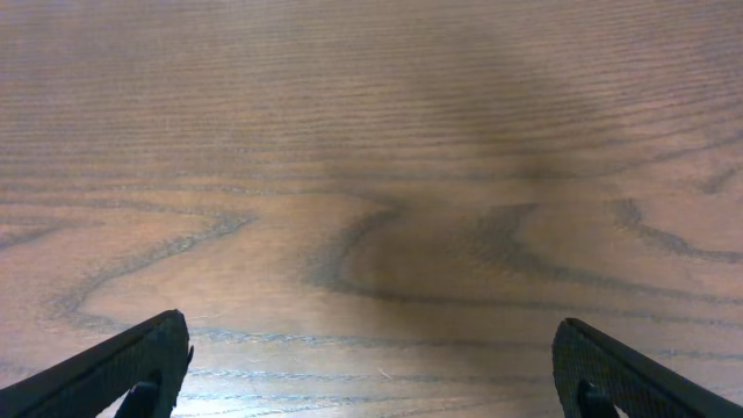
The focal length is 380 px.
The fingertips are 100 millimetres off the table.
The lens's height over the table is 201 millimetres.
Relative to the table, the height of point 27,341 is 0 millimetres.
